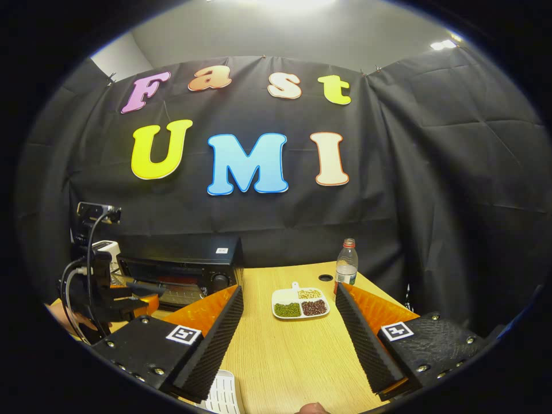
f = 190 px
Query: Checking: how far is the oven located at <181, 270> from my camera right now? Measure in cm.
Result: 36.1
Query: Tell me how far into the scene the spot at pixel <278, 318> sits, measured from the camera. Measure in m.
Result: 0.387
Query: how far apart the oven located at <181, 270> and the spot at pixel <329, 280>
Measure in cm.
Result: 46.7
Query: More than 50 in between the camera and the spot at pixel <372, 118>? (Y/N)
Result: N
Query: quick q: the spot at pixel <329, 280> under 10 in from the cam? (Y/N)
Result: N
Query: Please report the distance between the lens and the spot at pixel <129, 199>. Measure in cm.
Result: 63.1
